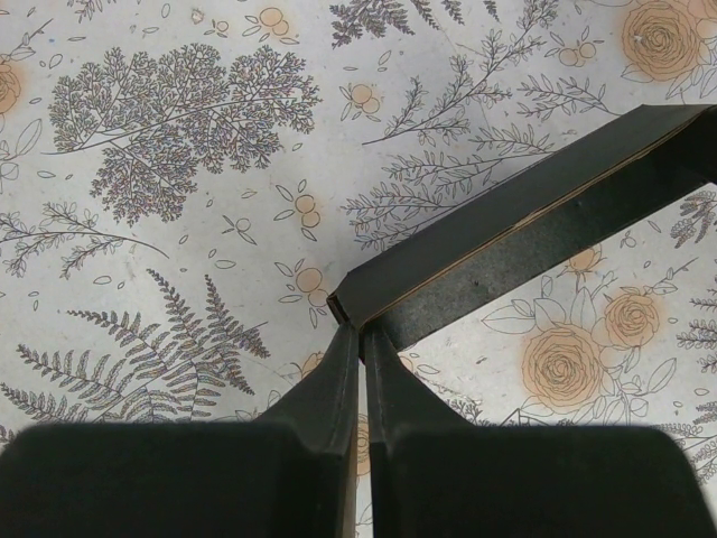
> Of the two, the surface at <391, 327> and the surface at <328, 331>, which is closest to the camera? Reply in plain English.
From the camera's viewpoint, the closer of the surface at <391, 327> and the surface at <328, 331> is the surface at <391, 327>.
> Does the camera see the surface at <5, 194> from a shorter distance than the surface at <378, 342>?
No.
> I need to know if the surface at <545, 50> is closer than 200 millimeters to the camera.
No.
